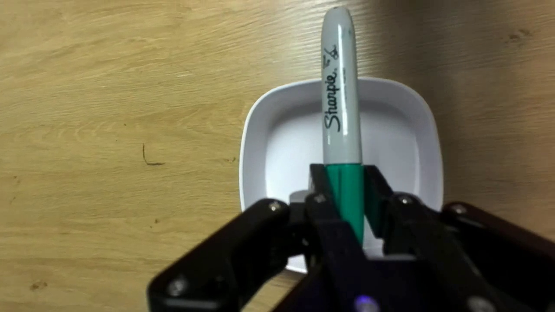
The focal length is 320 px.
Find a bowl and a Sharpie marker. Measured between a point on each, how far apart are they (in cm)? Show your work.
Bowl: at (282, 130), depth ≈ 35.3 cm
Sharpie marker: at (340, 75), depth ≈ 17.4 cm
Offset across the image ≈ 3.4 cm
Depth offset = 35.3 - 17.4 = 17.9 cm
Distance = √(offset across the image² + depth offset²) = √(3.4² + 17.9²) = 18.2 cm
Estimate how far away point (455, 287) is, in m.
0.074
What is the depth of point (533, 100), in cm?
29.8
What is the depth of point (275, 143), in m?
0.354
